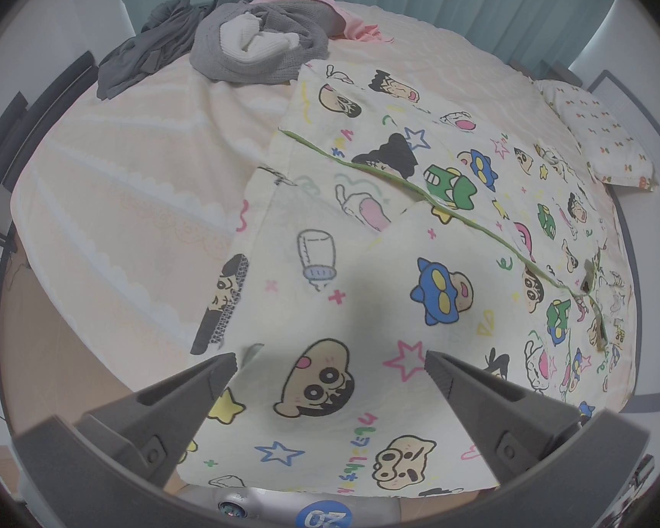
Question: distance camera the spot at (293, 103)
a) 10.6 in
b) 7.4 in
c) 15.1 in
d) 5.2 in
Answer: d

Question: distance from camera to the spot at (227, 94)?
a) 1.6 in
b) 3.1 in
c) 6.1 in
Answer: c

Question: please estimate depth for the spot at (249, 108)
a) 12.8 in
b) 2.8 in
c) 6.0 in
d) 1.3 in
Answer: c

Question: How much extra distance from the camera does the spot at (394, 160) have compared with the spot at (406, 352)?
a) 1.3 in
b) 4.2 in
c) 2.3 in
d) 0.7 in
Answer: a

